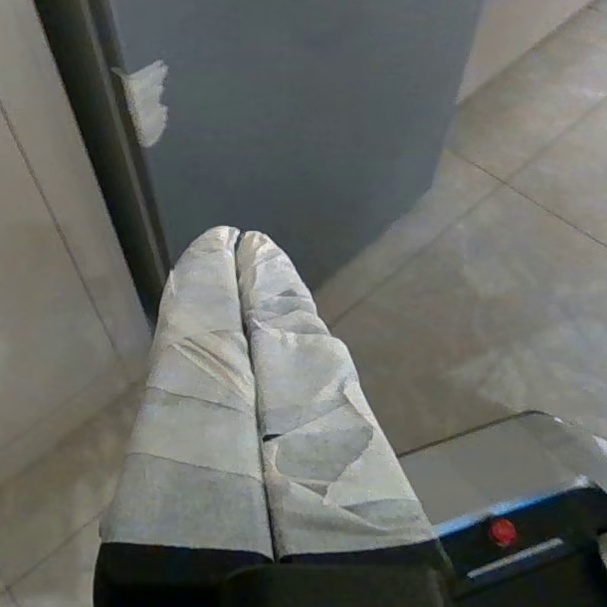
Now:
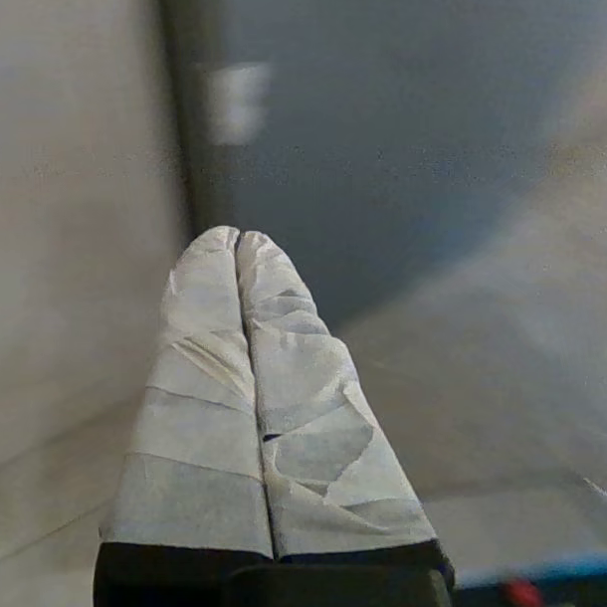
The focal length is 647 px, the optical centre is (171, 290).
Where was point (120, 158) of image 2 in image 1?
[42, 175]
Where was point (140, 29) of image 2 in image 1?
[37, 44]
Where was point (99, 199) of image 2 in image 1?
[27, 219]
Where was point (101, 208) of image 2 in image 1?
[32, 228]
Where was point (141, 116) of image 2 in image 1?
[55, 131]
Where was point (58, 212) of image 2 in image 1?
out of view
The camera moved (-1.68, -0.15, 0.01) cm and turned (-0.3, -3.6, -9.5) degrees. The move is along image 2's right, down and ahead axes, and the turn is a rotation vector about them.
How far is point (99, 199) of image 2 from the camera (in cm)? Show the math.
Match in image 1: (27, 219)
Lens distortion: small
Without the rotation = (27, 219) rotated by (0.3, 3.6, 9.5) degrees = (83, 197)
Shift in x = 83 - 99 = -16 px
Pixels from centre = 83 - 171 = -88 px
Depth = (focal length * move right - pixels from centre * move ahead) / shift = (647 * (-1.68) - (-88) * 0.01) / (-16) = (-1086.96 - (-0.88)) / (-16) = -1086.08 / (-16) = 67.9 cm
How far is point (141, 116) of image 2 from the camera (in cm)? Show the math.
Match in image 1: (55, 131)
Lens distortion: small
Without the rotation = (55, 131) rotated by (0.3, 3.6, 9.5) degrees = (124, 115)
Shift in x = 124 - 141 = -17 px
Pixels from centre = 124 - 171 = -47 px
Depth = (focal length * move right - pixels from centre * move ahead) / shift = (647 * (-1.68) - (-47) * 0.01) / (-17) = (-1086.96 - (-0.47)) / (-17) = -1086.49 / (-17) = 63.9 cm
